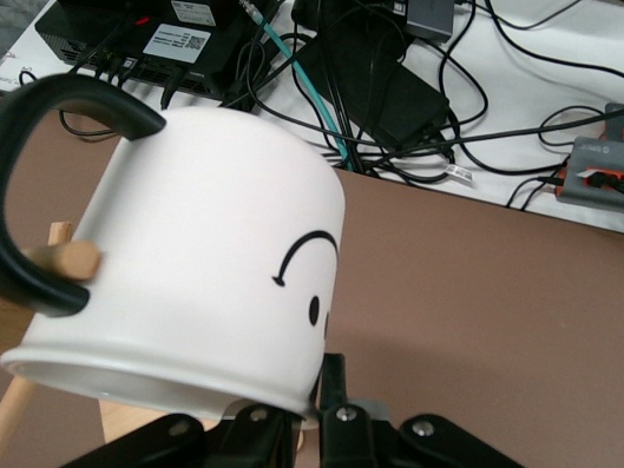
Seen from the camera, the spot at pixel [125, 323] lies at a depth of 11.6 cm.
Going straight from the spot at pixel [516, 404] to the spot at pixel [406, 203] covers 21.8 cm.
Of the spot at pixel [516, 404] and the spot at pixel [406, 203], the one sitting further away is the spot at pixel [406, 203].
Seen from the camera, the spot at pixel [322, 331] lies at a depth of 14.9 cm.
